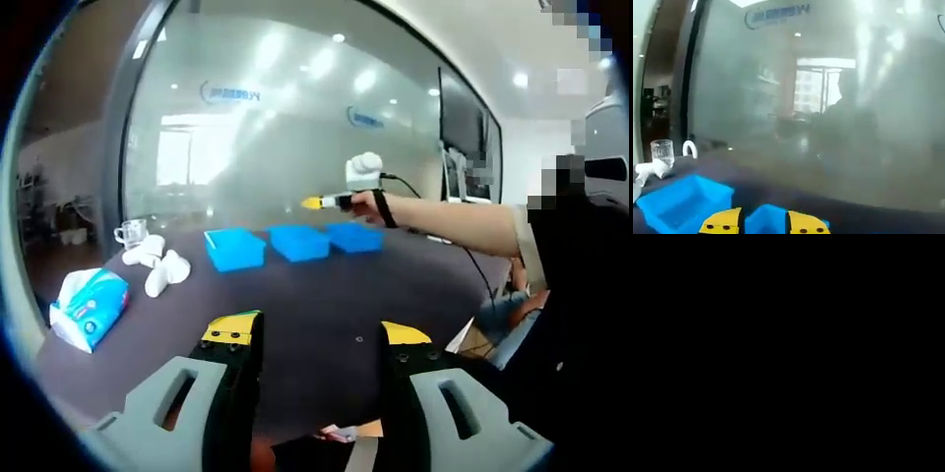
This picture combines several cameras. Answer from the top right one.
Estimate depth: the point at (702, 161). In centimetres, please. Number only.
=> 52.0
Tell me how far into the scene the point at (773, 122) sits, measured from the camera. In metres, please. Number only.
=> 0.470
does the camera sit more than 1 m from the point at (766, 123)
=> no
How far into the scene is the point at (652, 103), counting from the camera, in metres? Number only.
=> 1.053
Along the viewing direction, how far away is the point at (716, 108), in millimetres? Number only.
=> 570
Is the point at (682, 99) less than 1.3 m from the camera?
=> yes
